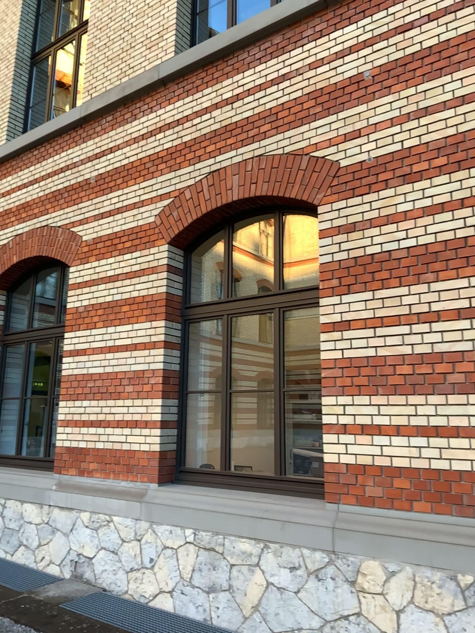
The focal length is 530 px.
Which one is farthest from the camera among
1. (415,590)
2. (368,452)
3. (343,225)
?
(343,225)

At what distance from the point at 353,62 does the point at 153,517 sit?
4.29 metres

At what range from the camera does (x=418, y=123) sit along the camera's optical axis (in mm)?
3959

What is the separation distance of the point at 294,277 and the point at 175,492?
85.8 inches

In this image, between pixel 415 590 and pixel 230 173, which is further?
pixel 230 173

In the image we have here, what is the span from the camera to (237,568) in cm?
411

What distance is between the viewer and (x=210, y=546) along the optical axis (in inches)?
169

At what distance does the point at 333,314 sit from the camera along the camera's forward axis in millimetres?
4098

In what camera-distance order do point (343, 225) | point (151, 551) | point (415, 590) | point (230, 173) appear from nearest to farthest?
point (415, 590), point (343, 225), point (151, 551), point (230, 173)

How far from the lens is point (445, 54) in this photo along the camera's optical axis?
391 cm

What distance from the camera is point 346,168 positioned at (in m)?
4.26

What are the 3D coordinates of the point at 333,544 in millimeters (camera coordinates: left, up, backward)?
(-685, -1648, -3695)

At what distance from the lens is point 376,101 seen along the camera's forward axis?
4.22 metres

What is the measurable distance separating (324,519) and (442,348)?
147 centimetres

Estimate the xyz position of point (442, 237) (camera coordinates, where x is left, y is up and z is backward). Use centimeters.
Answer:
(-146, 51, -371)

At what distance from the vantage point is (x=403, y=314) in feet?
12.4

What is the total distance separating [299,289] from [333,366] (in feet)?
2.95

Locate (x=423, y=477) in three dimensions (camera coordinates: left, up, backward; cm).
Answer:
(-125, -112, -351)

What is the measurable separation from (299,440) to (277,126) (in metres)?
2.80

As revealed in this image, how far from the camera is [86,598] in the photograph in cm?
446

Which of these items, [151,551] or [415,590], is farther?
[151,551]

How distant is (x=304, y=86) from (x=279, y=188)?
95cm

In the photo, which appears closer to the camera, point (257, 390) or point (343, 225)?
point (343, 225)
